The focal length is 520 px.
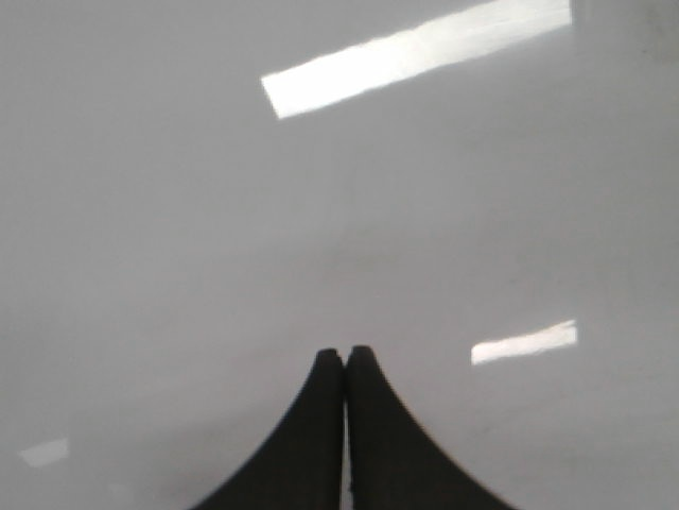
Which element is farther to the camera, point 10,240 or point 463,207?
point 10,240

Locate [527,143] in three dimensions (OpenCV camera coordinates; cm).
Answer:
(5.9, -3.2, 16.8)

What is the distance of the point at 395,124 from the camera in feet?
0.579

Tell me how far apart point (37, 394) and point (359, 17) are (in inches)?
6.98

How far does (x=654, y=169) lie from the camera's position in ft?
0.527

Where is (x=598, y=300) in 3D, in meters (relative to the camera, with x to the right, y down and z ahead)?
(0.078, 0.017, 0.160)

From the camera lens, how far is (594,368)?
0.158 metres

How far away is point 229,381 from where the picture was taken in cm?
17.8

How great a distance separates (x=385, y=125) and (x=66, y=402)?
0.491 feet

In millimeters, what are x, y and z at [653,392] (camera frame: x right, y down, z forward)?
(91, 44, 154)

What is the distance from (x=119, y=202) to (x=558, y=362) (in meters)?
0.160

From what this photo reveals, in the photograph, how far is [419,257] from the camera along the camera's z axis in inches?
6.71

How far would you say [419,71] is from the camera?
6.97 inches

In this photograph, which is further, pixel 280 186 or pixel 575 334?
pixel 280 186

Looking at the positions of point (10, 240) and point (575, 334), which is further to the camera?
point (10, 240)

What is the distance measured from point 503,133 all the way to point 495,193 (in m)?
0.020

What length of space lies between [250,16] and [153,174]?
6.7cm

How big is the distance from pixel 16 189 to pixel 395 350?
0.155 m

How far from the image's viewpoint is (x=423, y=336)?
0.550 feet

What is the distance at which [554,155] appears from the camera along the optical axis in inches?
6.55

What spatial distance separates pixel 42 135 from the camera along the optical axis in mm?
200
